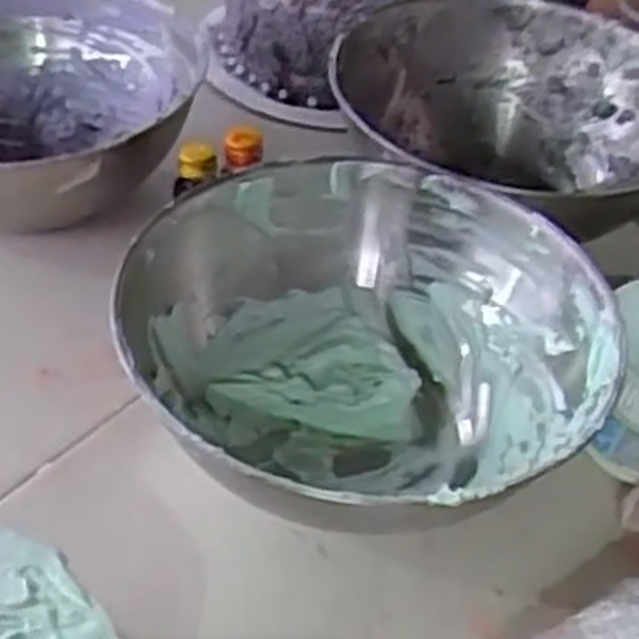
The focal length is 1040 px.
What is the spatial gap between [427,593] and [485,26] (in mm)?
455

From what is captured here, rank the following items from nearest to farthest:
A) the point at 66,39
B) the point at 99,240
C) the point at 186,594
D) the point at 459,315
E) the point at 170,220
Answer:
the point at 186,594, the point at 170,220, the point at 459,315, the point at 99,240, the point at 66,39

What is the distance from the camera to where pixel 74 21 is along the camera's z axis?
2.490 ft

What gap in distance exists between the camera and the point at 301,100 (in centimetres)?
82.0

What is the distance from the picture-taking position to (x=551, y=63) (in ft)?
2.569

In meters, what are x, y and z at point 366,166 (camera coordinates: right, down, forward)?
(0.027, -0.087, 0.599)

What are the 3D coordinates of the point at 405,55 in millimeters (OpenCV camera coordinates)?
(63, -192, 766)

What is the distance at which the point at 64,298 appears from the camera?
0.631m

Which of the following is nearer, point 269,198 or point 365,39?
point 269,198

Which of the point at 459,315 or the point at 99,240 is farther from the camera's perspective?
the point at 99,240

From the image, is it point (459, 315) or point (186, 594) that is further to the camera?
point (459, 315)

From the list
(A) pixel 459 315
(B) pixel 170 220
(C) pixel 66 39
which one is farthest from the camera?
(C) pixel 66 39

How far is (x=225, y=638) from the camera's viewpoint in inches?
18.66

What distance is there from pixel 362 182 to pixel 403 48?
0.667 ft

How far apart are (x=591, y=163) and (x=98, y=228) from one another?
352mm

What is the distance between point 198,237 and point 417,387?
0.483 feet

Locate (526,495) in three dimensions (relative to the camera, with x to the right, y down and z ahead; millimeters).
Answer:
(108, 92, 546)

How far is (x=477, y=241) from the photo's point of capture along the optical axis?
1.949 ft

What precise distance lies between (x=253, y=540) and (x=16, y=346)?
0.194 m

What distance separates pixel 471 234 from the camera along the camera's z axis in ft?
1.954

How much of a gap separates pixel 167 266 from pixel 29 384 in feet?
0.359

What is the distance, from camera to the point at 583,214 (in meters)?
0.623

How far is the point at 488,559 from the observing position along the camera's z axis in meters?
0.521
